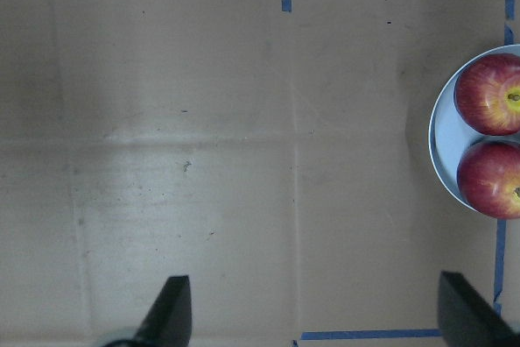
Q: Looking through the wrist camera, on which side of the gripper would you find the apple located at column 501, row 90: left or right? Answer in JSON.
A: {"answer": "right"}
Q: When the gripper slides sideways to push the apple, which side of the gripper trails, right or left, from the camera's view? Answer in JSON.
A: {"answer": "left"}
